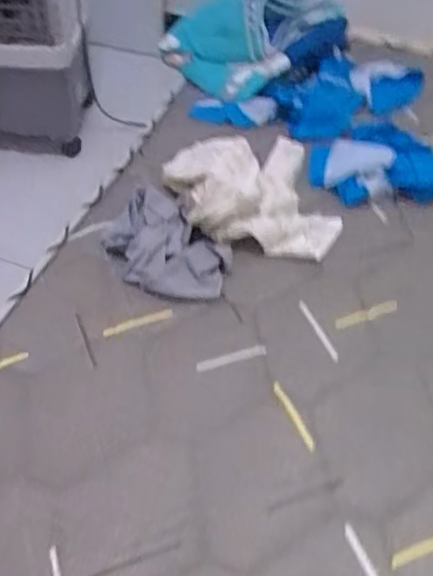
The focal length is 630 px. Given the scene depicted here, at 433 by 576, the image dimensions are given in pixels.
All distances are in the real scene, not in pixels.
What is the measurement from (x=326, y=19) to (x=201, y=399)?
1104 mm

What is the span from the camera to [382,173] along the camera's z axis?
1.209 m

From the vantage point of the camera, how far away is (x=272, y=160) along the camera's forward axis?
4.299 feet

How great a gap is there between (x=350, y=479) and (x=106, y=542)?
31.7 cm

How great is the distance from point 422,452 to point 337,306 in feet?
0.897

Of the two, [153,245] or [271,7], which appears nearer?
[153,245]

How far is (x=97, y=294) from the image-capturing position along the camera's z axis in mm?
1019

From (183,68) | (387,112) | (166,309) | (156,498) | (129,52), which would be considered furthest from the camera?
(129,52)

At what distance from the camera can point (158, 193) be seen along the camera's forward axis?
3.743 ft

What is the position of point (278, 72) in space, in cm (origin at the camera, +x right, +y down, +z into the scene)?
(14.3, -49.8, 150.0)

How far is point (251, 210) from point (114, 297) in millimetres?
286

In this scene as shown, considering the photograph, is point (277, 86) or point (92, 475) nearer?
point (92, 475)

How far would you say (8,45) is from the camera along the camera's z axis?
70.10 inches

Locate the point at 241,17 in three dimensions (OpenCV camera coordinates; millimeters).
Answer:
(61, -667, 1602)

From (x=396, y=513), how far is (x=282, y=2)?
1.275m

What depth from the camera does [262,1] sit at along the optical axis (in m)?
1.608

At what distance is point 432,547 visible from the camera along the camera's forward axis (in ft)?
2.442

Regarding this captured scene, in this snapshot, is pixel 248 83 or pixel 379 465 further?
pixel 248 83

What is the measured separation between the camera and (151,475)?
78.9cm

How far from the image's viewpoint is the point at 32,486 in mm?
766

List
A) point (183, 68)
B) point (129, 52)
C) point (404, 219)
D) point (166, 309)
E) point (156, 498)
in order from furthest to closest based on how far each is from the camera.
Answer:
1. point (129, 52)
2. point (183, 68)
3. point (404, 219)
4. point (166, 309)
5. point (156, 498)

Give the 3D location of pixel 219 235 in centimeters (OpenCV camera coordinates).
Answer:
(0.5, -8.9, 108.5)

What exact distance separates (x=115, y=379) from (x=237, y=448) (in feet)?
0.681
